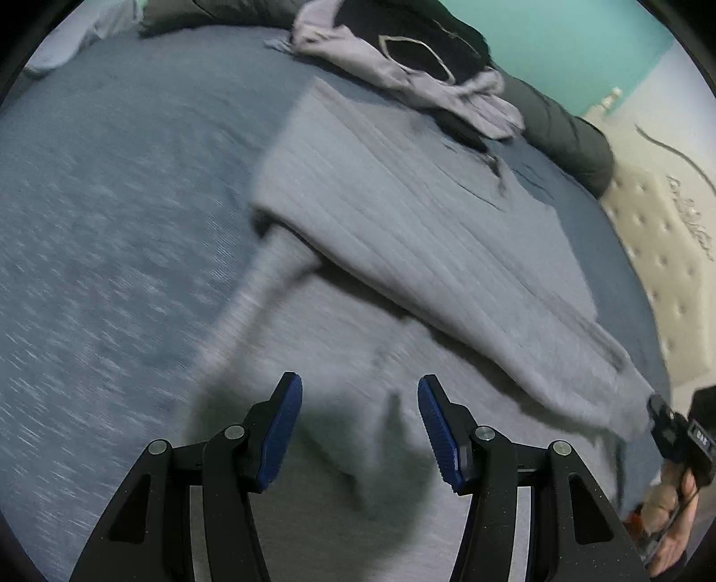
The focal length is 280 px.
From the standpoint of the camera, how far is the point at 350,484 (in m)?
0.119

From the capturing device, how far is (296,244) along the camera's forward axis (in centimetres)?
15.2

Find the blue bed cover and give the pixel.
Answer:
[112,202]

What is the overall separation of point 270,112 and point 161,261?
0.680 feet

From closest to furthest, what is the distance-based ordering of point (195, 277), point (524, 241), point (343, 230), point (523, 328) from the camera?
1. point (195, 277)
2. point (343, 230)
3. point (523, 328)
4. point (524, 241)

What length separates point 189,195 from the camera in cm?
15.8

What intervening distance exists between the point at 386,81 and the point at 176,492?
49.7cm

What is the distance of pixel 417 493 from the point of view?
0.416 feet

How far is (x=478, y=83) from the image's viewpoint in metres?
0.401

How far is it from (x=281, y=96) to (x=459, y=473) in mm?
375

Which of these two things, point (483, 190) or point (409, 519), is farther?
point (483, 190)

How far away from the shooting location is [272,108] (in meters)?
0.238

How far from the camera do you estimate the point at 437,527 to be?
0.118 meters

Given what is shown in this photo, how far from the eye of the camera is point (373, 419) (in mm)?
136

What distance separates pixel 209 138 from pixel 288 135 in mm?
77

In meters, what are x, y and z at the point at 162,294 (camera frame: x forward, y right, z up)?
(0.125, -0.108, 0.005)

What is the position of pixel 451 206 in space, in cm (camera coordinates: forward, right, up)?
(25.2, 9.4, 9.7)

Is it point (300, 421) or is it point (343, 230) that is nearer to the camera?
point (300, 421)
